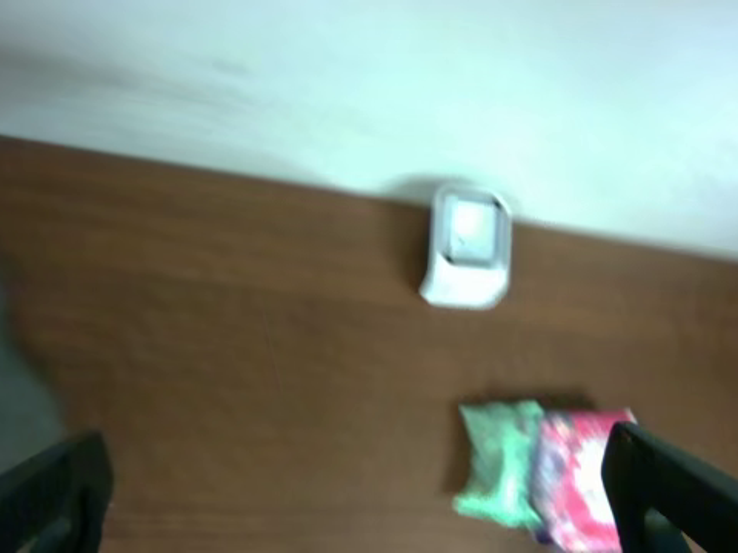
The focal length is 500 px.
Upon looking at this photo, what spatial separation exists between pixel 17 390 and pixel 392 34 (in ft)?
1.552

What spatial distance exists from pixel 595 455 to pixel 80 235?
61.5cm

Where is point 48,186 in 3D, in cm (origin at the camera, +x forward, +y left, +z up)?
(58.3, 38.1, 10.7)

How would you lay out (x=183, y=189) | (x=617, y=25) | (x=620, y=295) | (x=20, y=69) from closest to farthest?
(x=617, y=25) → (x=20, y=69) → (x=183, y=189) → (x=620, y=295)

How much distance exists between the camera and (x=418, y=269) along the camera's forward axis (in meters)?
0.639

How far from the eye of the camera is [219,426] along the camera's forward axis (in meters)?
0.513

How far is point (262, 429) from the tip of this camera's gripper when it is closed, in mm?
457

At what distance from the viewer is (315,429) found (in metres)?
0.532

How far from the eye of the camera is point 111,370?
1.684ft

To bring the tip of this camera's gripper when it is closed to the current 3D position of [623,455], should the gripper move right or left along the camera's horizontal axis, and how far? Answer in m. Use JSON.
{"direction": "right", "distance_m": 0.047}

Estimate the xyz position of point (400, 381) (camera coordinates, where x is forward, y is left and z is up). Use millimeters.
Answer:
(573, -36, -121)

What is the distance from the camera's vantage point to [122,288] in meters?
0.552

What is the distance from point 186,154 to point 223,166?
4.6 cm

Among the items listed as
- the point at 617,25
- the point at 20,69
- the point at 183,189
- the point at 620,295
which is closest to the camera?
the point at 617,25

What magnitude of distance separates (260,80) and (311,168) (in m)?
0.145

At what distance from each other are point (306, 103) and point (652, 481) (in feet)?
1.676

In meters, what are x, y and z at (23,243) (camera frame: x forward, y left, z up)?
(0.549, 0.387, 0.037)

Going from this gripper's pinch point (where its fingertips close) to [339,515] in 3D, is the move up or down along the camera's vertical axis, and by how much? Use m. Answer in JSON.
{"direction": "down", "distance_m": 0.208}

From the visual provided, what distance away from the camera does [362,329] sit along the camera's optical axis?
0.591 meters

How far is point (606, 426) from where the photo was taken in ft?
1.782

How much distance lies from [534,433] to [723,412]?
31.1 cm

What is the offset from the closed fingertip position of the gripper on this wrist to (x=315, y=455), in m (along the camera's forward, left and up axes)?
(0.426, 0.053, -0.154)

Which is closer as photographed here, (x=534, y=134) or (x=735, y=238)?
(x=534, y=134)

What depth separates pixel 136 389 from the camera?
51.1 cm

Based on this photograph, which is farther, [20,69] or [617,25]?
[20,69]

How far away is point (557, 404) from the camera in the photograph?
0.602 metres
